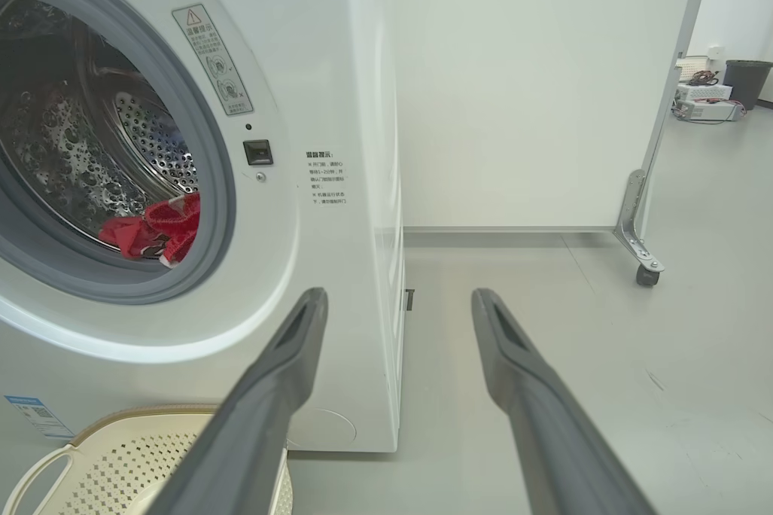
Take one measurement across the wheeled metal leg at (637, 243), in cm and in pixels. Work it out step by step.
Actual span ≈ 23.4 cm
Endpoints: (627, 186), (645, 285)
Span in the image = √((645 − 627)² + (285 − 186)²) = 101 px
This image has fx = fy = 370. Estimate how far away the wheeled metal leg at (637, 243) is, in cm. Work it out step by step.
Depth = focal length × actual span ÷ span in the image = 370 × 23.4 ÷ 101 = 85.7 cm
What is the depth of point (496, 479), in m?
0.492
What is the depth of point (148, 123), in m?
0.604
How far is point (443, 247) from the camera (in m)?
0.992
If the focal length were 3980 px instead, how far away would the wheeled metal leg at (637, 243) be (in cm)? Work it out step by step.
Depth = focal length × actual span ÷ span in the image = 3980 × 23.4 ÷ 101 = 922.1 cm
